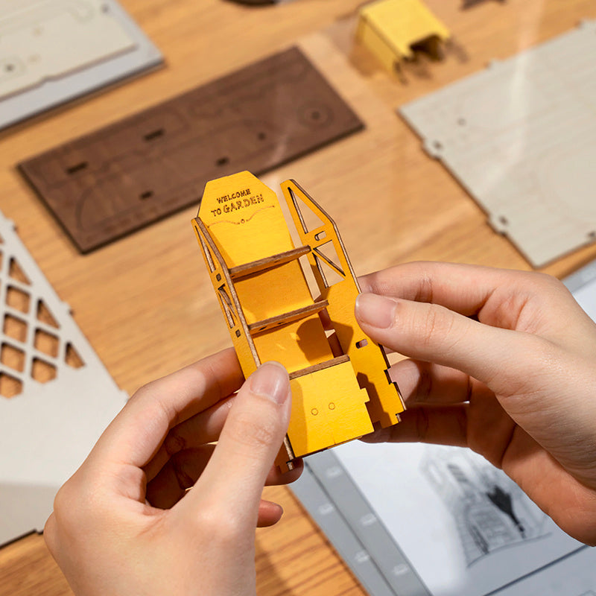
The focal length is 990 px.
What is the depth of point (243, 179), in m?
0.30
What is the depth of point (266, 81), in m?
0.45
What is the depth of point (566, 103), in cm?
44.7
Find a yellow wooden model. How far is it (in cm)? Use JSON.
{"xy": [293, 310], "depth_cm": 29.9}
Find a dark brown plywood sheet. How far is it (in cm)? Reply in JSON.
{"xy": [188, 149], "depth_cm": 42.9}
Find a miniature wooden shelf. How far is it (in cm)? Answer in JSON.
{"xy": [287, 317], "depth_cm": 29.2}
